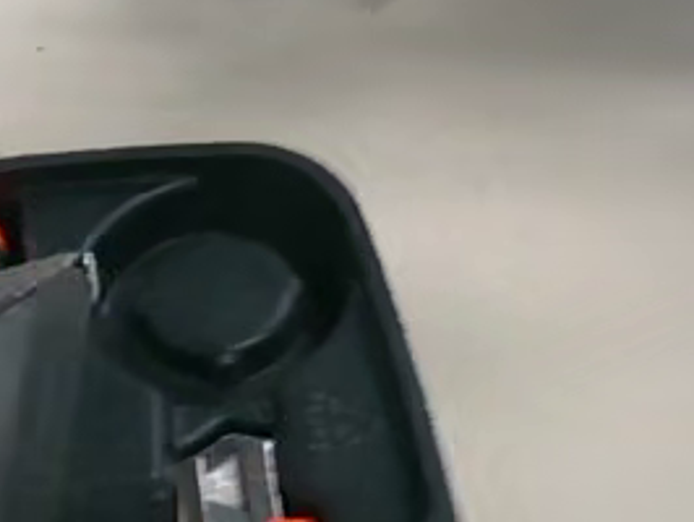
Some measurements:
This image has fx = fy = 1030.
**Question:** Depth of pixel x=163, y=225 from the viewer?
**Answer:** approximately 22.6 cm

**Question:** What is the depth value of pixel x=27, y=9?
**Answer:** approximately 31.5 cm

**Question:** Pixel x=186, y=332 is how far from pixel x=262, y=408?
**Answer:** approximately 2.5 cm

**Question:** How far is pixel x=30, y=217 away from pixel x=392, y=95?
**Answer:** approximately 10.7 cm

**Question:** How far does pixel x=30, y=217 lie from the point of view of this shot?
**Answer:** approximately 22.2 cm

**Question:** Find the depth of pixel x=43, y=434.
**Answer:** approximately 8.8 cm

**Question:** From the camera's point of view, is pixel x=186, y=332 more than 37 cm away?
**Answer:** no

